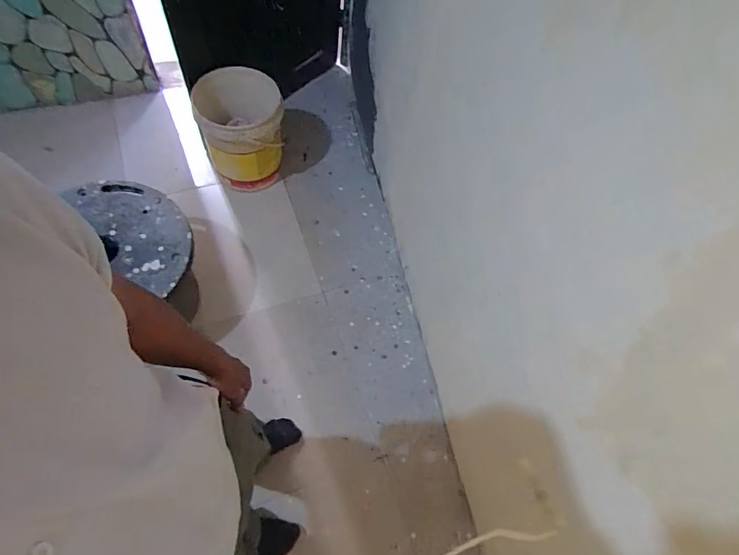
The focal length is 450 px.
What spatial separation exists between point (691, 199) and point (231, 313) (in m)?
1.596

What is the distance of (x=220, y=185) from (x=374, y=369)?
3.141 feet

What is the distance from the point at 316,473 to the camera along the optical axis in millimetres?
1413

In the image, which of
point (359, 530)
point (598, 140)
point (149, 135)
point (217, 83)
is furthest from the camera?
point (149, 135)

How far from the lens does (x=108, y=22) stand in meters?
1.675

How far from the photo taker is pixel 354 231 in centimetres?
182.5

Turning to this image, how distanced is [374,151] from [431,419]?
117.1cm

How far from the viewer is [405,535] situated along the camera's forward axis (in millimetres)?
1316

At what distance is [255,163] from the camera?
68.64 inches

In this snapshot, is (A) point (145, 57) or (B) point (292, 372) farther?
(A) point (145, 57)

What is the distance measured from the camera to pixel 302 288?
164.5 cm

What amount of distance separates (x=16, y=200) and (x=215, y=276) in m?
1.049

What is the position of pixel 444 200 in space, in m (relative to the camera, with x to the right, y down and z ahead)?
(0.321, -0.331, 1.951)

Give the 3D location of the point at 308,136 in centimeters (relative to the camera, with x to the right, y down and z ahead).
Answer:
(-27.1, -62.8, 201.8)

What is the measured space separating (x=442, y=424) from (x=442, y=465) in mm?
126

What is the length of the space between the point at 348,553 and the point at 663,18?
6.076ft

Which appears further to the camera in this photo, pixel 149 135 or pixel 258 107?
pixel 149 135

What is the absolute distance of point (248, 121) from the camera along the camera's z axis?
1543 mm

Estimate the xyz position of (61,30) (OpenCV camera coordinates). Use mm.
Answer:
(-1122, -899, 1651)

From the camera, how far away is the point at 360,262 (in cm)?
175.4

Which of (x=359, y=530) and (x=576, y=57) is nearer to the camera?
(x=359, y=530)

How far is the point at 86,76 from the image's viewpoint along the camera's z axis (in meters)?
1.790

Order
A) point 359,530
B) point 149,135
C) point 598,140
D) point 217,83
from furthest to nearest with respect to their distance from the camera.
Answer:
1. point 149,135
2. point 598,140
3. point 217,83
4. point 359,530
